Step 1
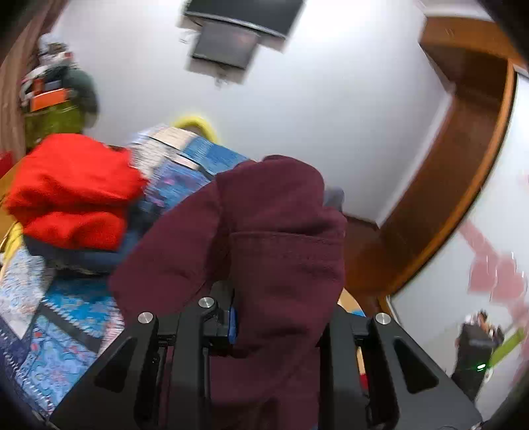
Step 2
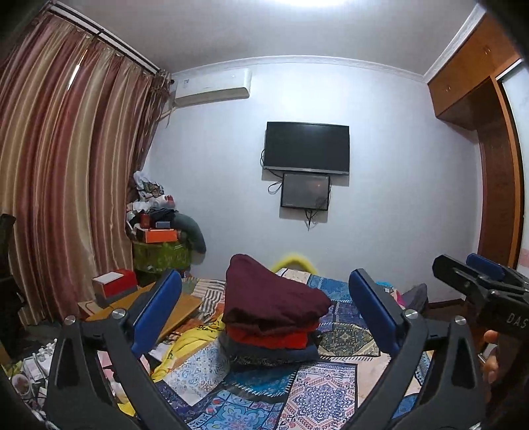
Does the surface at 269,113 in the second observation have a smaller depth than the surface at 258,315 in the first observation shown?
No
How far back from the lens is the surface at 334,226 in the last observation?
5.5 feet
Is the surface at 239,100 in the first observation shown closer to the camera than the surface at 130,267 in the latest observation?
Yes
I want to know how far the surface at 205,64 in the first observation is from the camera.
3.4 feet
